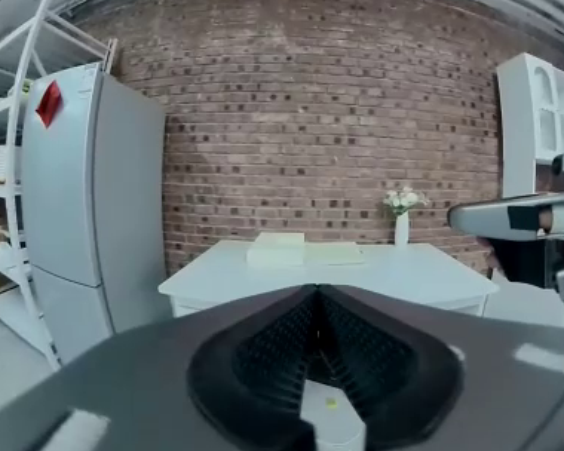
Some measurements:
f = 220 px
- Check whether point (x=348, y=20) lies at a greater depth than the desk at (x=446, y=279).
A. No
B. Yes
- B.
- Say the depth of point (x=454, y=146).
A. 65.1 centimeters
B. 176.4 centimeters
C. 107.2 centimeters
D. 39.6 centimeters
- C.
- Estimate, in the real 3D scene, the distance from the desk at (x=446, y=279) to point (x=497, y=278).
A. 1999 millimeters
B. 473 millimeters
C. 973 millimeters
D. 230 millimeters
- C.
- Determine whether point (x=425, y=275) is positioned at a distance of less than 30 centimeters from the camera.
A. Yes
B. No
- B.
